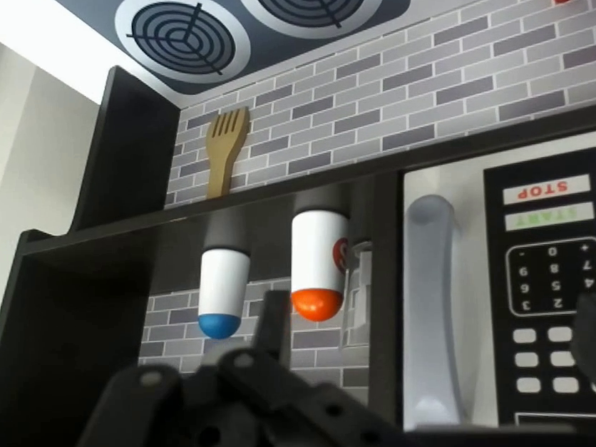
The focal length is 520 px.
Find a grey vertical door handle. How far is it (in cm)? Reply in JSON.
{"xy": [430, 367], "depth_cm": 19.0}
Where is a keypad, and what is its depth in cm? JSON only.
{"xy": [557, 271], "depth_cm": 19.9}
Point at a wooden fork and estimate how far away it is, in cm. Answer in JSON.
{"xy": [227, 130], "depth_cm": 50.8}
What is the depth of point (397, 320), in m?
0.224
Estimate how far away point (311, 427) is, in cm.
8.7
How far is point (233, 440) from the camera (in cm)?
11.6
